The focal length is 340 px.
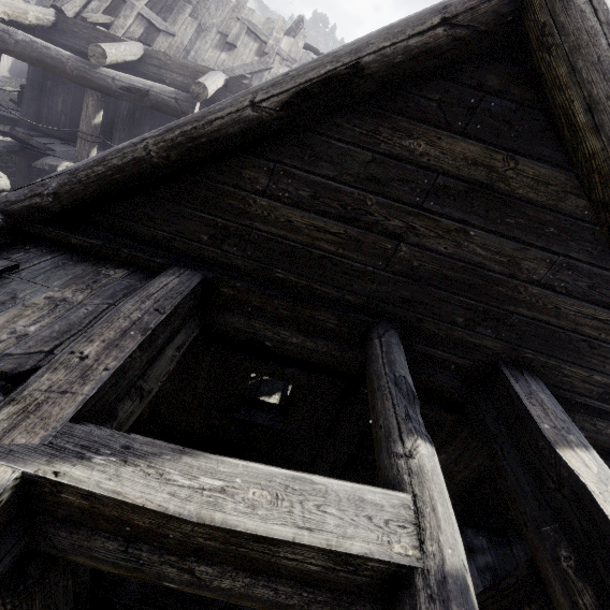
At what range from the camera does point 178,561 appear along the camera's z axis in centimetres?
181

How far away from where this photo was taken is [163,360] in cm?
316

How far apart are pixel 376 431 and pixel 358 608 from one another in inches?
41.3

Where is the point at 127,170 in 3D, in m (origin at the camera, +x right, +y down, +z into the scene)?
(-1.73, -1.31, 3.35)

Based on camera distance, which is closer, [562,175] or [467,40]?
[467,40]

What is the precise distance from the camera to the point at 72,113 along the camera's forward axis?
32.9ft

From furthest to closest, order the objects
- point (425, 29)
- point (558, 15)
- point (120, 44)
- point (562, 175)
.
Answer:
point (120, 44) → point (562, 175) → point (425, 29) → point (558, 15)

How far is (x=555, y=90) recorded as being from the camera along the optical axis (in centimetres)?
231

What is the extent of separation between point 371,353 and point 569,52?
2621mm

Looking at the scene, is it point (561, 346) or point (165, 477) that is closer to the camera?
point (165, 477)

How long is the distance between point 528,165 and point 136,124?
1076 cm

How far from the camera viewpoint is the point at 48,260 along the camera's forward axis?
3.57 metres

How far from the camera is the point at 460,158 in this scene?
3.21 metres

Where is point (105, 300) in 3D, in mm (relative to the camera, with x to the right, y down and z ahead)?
(-1794, -42, 3091)

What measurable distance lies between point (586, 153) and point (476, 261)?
152cm

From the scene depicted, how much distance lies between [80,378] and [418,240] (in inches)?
124

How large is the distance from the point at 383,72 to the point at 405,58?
18 centimetres

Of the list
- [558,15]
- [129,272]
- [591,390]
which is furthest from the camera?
[591,390]

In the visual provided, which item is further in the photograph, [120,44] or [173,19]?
[173,19]

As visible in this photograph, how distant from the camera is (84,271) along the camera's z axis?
3536 millimetres

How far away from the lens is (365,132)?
3.21m

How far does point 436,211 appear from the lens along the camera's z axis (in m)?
3.42

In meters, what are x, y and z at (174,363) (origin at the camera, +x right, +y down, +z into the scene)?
(-1.29, 0.58, 3.38)
